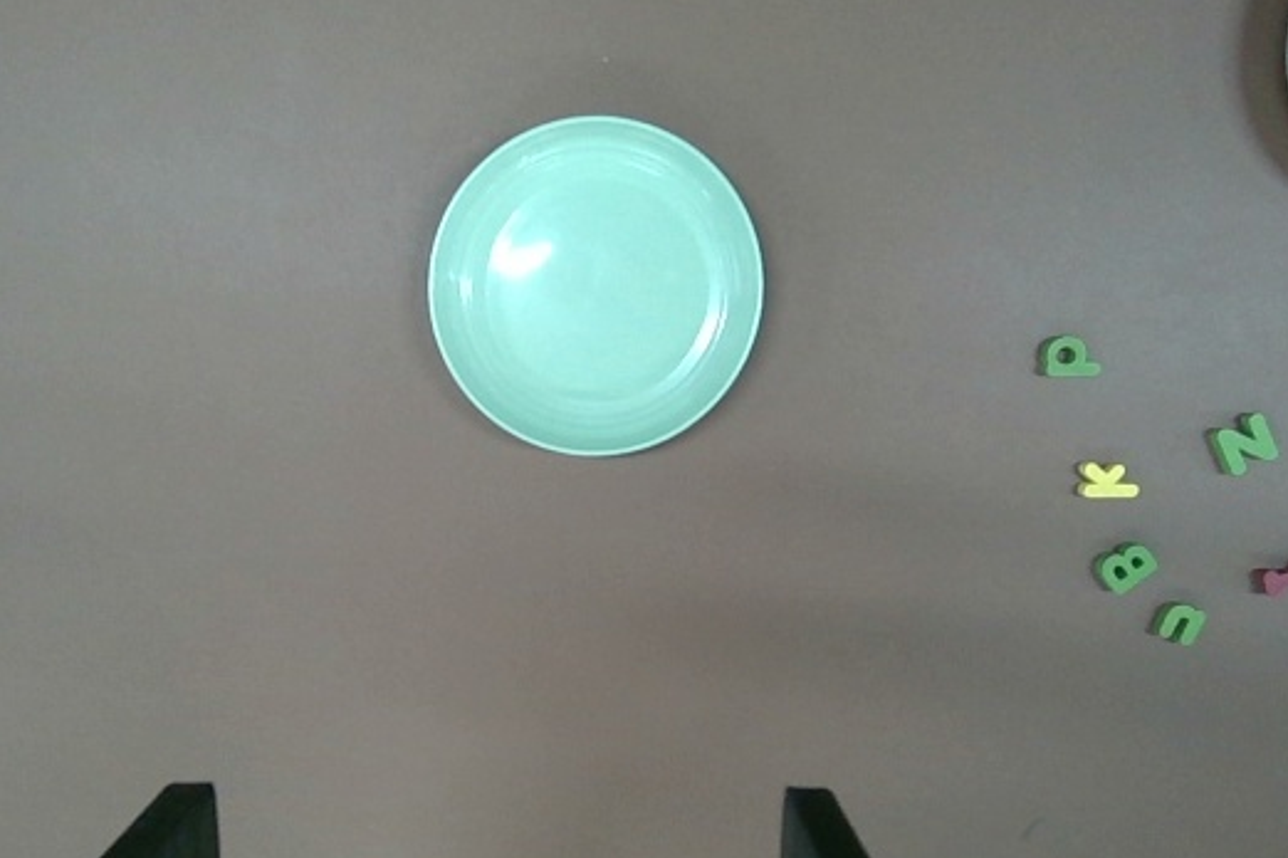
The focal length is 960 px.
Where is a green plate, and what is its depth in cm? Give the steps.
Location: (597, 283)
Edges: (597, 117), (597, 453)
Apparent size = 453 − 117 = 336 px
Actual size ≈ 19.9 cm
Distance from the camera = focal length × actual size ÷ apparent size = 960 × 19.9 ÷ 336 = 56.9 cm
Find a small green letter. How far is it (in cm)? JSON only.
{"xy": [1121, 569], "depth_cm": 60.7}
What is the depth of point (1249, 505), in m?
0.600
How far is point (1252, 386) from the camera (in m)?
0.589
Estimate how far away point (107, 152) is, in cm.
59.5
